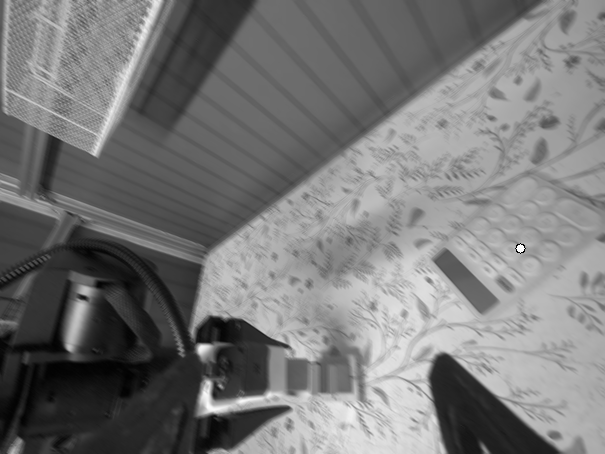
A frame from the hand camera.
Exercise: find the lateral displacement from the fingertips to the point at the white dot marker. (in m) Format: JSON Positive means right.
{"right_m": 0.204}
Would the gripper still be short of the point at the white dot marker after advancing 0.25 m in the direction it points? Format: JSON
{"result": false}
